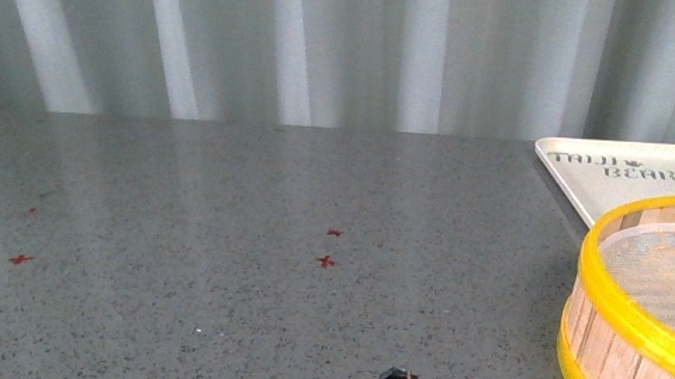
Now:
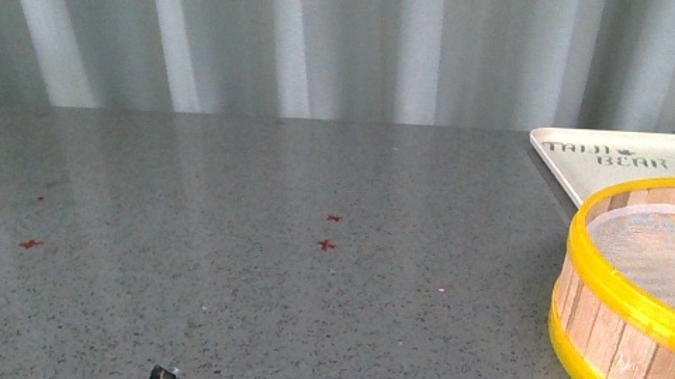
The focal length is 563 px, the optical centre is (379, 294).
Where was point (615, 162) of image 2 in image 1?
[622, 173]
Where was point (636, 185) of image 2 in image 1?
[648, 204]
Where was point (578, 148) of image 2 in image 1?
[585, 158]
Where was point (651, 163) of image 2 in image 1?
[659, 175]
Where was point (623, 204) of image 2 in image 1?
[635, 223]
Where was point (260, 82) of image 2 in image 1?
[261, 88]
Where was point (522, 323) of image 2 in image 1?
[530, 348]
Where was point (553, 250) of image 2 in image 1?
[561, 268]
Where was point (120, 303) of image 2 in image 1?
[111, 325]
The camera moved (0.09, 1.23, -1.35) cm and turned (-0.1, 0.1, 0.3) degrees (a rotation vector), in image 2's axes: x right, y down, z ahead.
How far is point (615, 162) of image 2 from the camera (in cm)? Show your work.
Match in image 1: (622, 173)
Lens distortion: small
Without the rotation = (622, 173) rotated by (0.1, -0.1, -0.3) degrees = (620, 171)
Disparity in y = 171 - 162 = 9 px, too small to triangulate
Depth ≈ 61.5 cm
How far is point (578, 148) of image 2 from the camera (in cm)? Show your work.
Match in image 1: (585, 158)
Lens distortion: small
Without the rotation = (585, 158) rotated by (0.1, -0.1, -0.3) degrees = (583, 156)
Disparity in y = 156 - 148 = 8 px, too small to triangulate
Depth ≈ 64.8 cm
